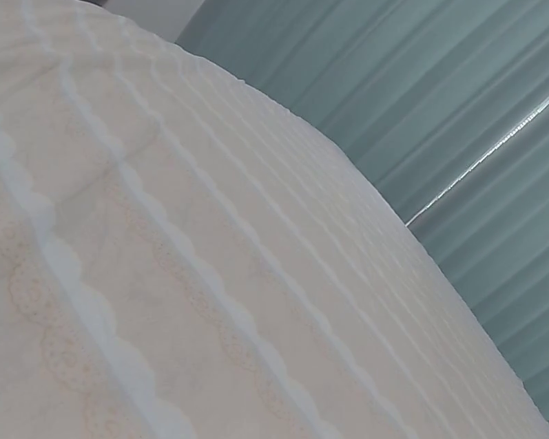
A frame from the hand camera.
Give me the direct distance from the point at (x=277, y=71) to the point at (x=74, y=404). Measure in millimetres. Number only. 1778
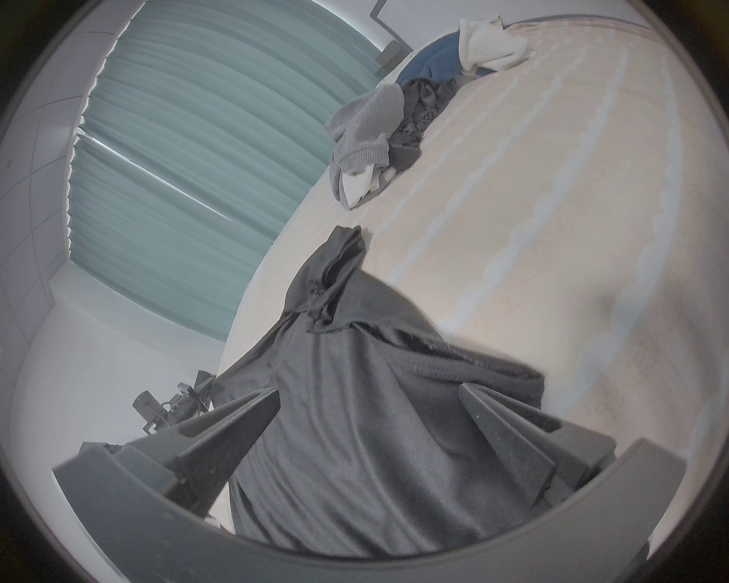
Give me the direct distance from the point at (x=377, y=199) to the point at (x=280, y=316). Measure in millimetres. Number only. 281
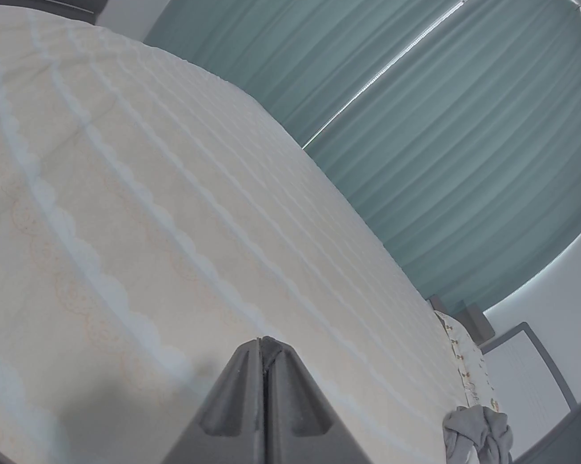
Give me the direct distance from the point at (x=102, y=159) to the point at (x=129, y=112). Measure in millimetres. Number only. 115
